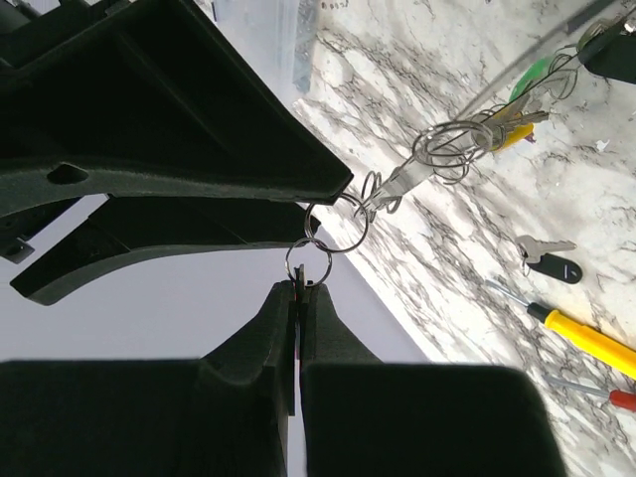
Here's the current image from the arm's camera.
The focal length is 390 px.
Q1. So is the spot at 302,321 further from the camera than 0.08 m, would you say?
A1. yes

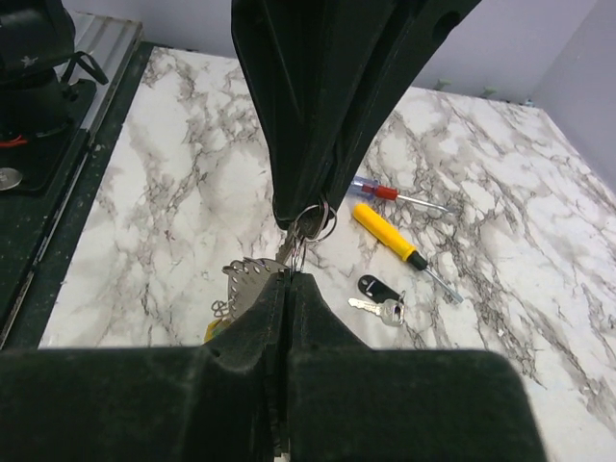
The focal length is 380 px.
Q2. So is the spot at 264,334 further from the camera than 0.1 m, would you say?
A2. no

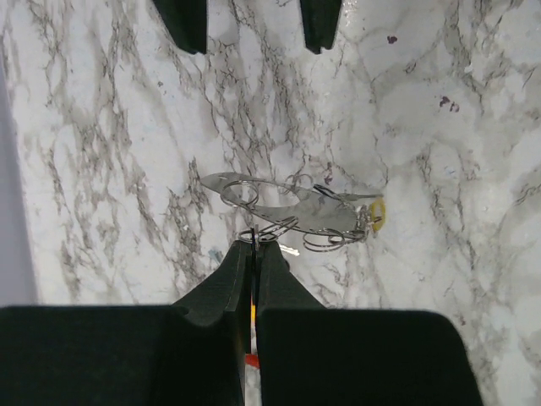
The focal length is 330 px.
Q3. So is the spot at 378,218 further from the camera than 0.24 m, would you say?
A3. yes

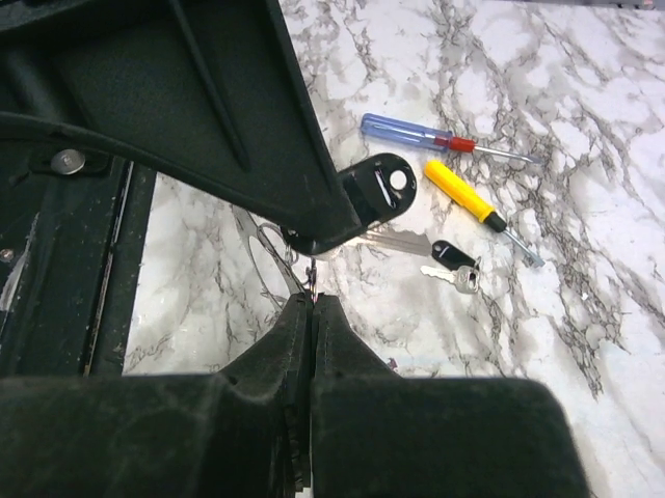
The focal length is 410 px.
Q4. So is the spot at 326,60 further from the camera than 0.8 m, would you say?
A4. no

